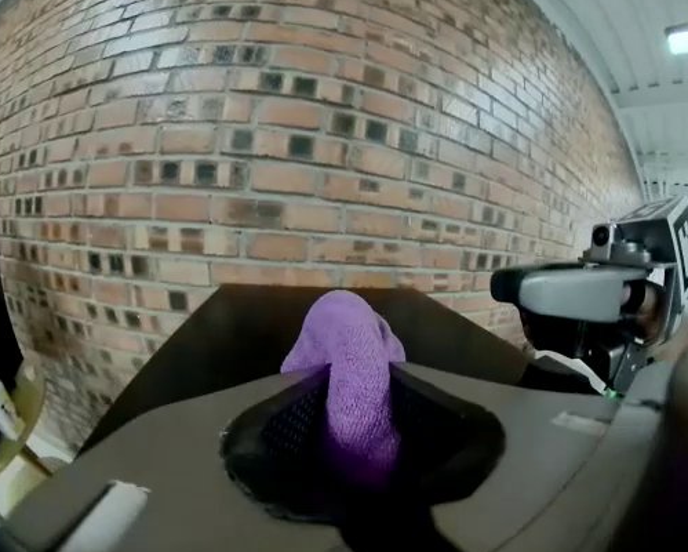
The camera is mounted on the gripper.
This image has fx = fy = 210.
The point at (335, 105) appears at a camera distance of 0.32 metres.
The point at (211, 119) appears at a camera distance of 0.28 metres.
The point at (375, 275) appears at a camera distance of 0.44 metres.
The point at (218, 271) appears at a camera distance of 0.36 metres.
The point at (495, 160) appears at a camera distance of 0.42 metres.
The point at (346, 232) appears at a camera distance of 0.40 metres.
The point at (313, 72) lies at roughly 0.29 metres from the camera.
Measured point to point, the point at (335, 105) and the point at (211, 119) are 0.23 metres apart.
